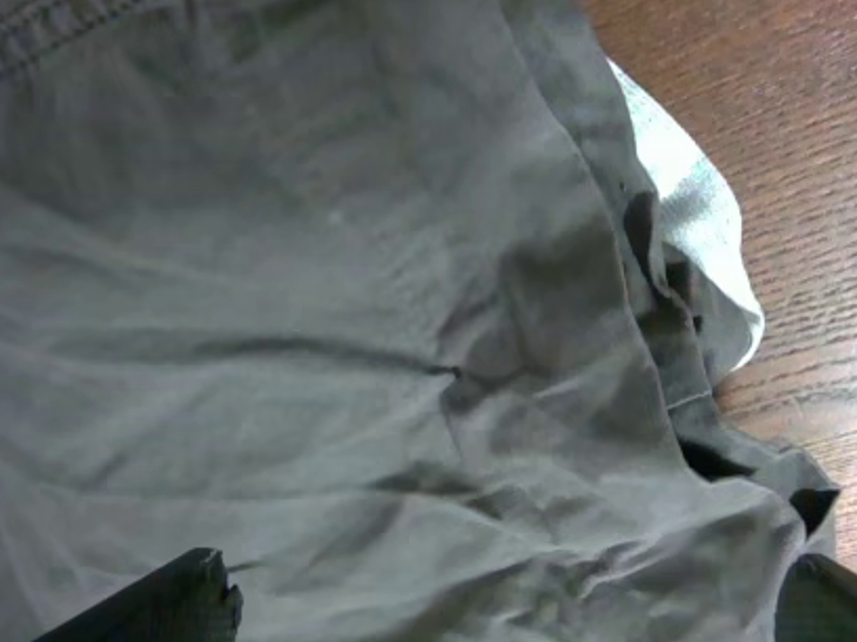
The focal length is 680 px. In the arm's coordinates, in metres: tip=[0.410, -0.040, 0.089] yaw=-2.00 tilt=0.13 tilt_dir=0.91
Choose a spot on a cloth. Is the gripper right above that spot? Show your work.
Cloth: pixel (269, 307)
Spot straight below the gripper: (550, 335)
Error right in the image ≈ -0.077 m
Error up in the image ≈ 0.003 m
Image right, in the arm's axes = (cos(yaw), sin(yaw)) = (cos(-2.00), sin(-2.00)) = (-0.416, -0.909)
Image up, in the arm's axes = (-sin(yaw), cos(yaw)) = (0.909, -0.416)
Move = error right × image right + error up × image up = -0.077 × (-0.416, -0.909) + 0.003 × (0.909, -0.416) = (0.035, 0.069) m
New position = tip + move = (0.410, -0.040) + (0.035, 0.069) = (0.445, 0.029) m
Distance to move = √(0.035² + 0.069²) = 0.077 m
Lined up (within 0.02 m)? 0.077 ≥ 0.02, so no
